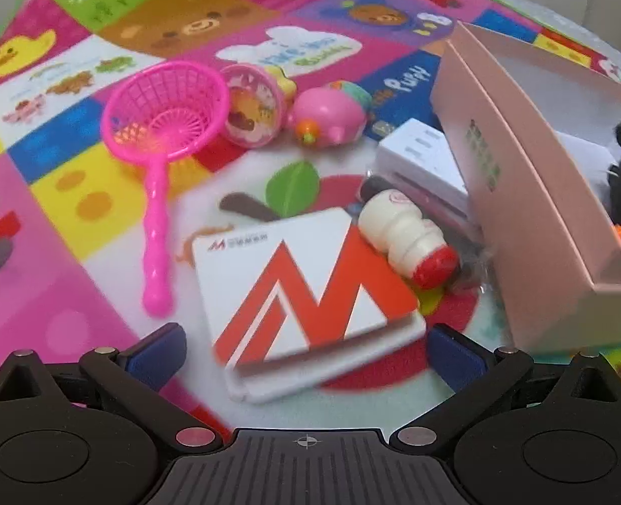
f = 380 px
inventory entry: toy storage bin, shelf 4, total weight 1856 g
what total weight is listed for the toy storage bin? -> 1856 g
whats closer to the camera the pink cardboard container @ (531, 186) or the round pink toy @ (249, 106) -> Weighing the pink cardboard container @ (531, 186) against the round pink toy @ (249, 106) for camera distance, the nearer is the pink cardboard container.
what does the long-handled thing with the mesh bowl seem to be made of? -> it looks like it's made of plastic.
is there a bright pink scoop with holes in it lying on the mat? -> yes, there is
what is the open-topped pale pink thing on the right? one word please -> box
